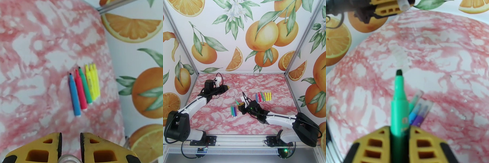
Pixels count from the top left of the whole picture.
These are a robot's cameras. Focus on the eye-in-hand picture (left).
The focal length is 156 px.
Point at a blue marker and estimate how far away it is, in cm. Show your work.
Pixel: (74, 95)
Edge pixels: (70, 73), (78, 115)
Size in pixels = √((78 − 70)² + (115 − 73)²) = 43 px
True size ≈ 11.8 cm
Distance from the camera = focal length × true size / size in pixels = 156 × 11.8 / 43 = 42.8 cm
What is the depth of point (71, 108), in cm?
39.9
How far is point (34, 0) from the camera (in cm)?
37.6
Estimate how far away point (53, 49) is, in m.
0.398
